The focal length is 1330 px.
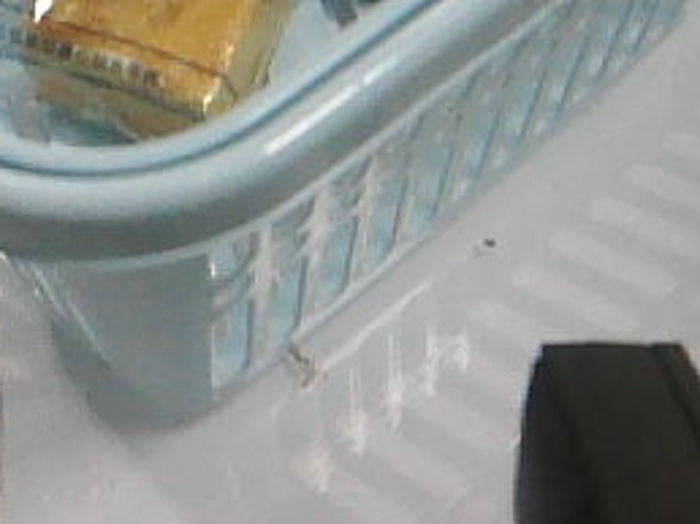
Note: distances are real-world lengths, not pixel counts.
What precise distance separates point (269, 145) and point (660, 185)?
24.2cm

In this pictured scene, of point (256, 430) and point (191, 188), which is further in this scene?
point (256, 430)

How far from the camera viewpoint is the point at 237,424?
0.413 meters

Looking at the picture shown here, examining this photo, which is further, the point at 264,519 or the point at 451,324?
the point at 451,324

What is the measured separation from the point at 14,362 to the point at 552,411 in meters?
0.340

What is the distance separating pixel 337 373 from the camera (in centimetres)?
42.1

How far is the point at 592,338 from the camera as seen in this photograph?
42.7cm

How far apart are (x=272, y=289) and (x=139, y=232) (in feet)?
0.384

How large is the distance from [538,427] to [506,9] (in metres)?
0.170

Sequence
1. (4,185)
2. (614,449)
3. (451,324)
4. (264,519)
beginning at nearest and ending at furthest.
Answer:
(614,449) → (4,185) → (264,519) → (451,324)

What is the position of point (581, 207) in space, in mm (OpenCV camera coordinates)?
(77, -18, 451)

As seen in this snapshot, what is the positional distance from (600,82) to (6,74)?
20.7cm

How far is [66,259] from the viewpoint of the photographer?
0.246 m

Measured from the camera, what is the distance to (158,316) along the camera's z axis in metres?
0.327

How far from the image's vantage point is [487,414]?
16.36 inches

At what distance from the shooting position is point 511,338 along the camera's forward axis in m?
0.428

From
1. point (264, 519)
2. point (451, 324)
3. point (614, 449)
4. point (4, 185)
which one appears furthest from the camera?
point (451, 324)

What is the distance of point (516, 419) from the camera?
0.415 m

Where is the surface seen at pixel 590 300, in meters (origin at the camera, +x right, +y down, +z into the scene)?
(0.076, 0.012, 0.435)

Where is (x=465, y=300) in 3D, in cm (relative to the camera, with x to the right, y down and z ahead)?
(3.7, 1.2, 43.4)

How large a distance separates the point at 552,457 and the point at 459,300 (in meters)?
0.329

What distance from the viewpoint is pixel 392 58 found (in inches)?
10.01

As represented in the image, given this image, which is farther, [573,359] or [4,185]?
[4,185]
